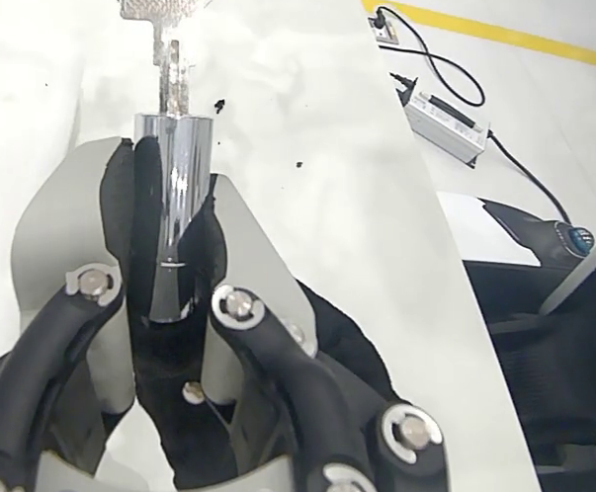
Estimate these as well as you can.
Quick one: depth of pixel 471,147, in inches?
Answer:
56.1
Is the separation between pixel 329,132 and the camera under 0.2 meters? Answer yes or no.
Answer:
no
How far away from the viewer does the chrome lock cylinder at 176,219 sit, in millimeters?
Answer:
105
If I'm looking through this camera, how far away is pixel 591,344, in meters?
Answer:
0.732
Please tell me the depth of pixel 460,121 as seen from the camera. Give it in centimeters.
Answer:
144.2
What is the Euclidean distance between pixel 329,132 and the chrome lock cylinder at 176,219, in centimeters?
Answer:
30.3
